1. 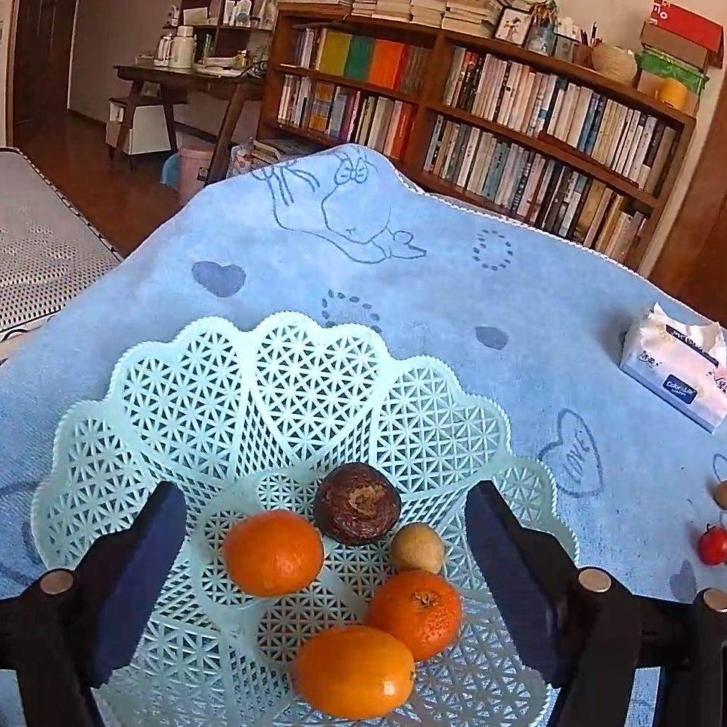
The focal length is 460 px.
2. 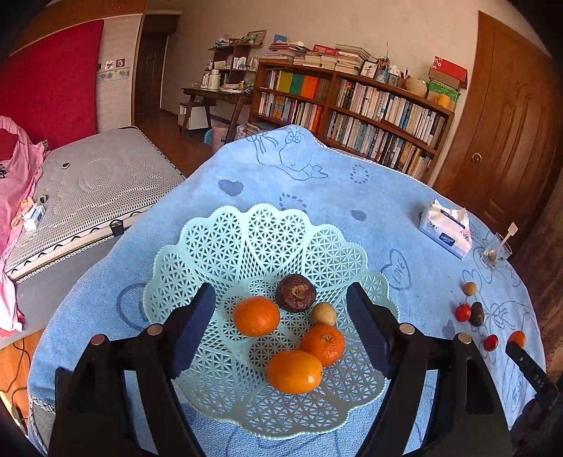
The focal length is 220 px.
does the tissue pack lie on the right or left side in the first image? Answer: Right.
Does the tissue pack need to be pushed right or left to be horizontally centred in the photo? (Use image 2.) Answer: Left.
